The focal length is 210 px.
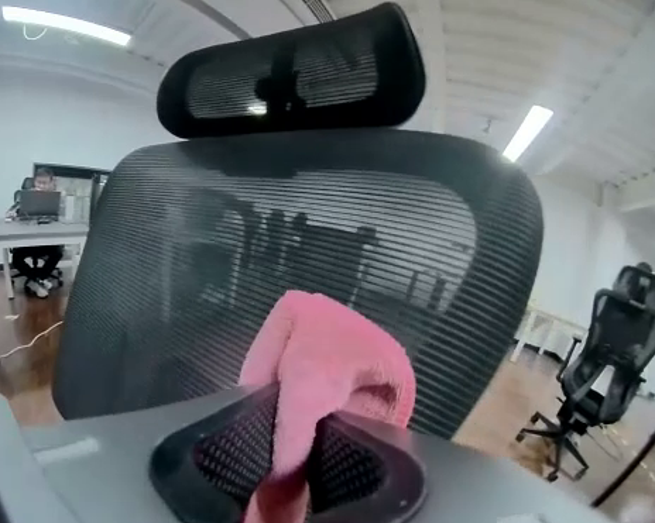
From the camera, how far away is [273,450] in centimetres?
7.9

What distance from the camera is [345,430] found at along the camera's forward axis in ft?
0.227

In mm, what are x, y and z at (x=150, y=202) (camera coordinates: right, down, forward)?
(-178, -66, 172)

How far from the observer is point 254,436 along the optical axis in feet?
0.229

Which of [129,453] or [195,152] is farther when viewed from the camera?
[195,152]

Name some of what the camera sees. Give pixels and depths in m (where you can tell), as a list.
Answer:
- pink cloth (329,362): 0.093 m
- headrest (294,68)

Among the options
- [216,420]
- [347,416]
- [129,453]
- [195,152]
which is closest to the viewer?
[129,453]

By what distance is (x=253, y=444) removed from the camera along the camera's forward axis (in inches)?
2.67

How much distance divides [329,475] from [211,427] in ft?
0.199

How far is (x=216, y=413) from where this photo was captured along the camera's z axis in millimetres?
56

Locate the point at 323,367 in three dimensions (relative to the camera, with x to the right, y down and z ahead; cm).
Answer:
(-0.1, 4.9, 9.2)

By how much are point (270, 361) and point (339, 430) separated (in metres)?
0.048

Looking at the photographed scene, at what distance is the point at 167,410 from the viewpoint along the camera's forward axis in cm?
5.1

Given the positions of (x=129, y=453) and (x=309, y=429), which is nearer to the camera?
(x=129, y=453)

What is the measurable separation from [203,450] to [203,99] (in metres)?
0.325

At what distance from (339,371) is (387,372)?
2.4 centimetres

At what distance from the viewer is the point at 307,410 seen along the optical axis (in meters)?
0.084

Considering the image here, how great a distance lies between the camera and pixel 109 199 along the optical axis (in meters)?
0.198
